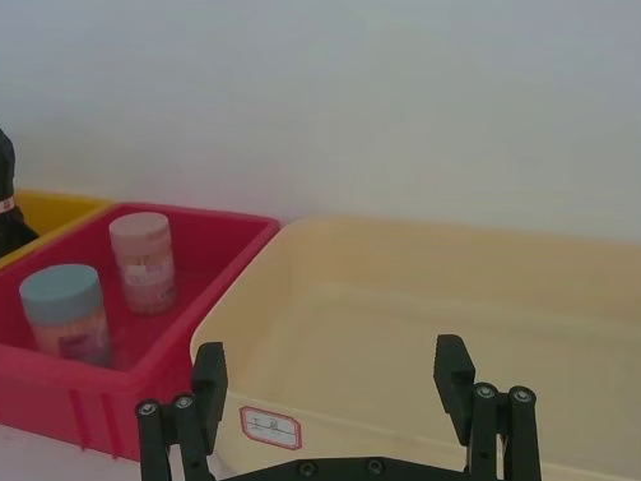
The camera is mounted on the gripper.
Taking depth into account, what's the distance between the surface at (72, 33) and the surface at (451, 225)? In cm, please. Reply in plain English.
The straight-line distance between the surface at (72, 33) and the surface at (451, 225) is 38.5 centimeters.
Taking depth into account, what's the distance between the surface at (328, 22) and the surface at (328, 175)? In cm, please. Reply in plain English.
The straight-line distance between the surface at (328, 22) and the surface at (328, 175) is 12.7 centimeters.
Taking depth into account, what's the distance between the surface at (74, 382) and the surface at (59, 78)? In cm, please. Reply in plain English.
The straight-line distance between the surface at (74, 382) and the surface at (59, 78) is 33.4 centimeters.
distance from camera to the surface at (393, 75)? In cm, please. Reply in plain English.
The estimated depth of the surface at (393, 75) from the camera is 39.9 centimeters.
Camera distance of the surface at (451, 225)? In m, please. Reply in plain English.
The surface at (451, 225) lies at roughly 0.427 meters from the camera.
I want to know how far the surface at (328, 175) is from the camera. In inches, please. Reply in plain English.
In camera coordinates, the surface at (328, 175) has a depth of 17.7 inches.
